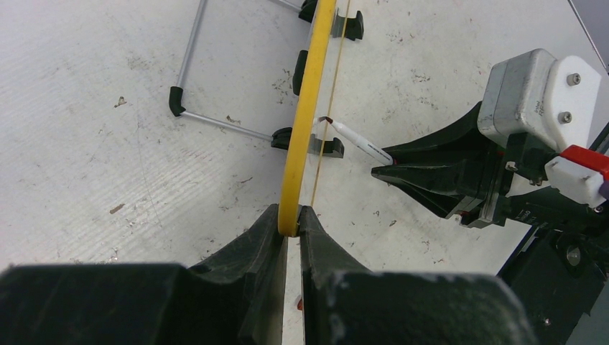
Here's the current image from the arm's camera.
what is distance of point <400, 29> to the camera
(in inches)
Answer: about 15.1 inches
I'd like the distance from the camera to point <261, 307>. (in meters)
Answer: about 0.066 meters
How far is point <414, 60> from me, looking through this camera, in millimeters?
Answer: about 386 millimeters
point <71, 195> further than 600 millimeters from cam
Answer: no
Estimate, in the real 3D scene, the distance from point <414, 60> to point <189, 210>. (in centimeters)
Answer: about 31.8 centimeters
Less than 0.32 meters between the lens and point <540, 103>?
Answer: yes
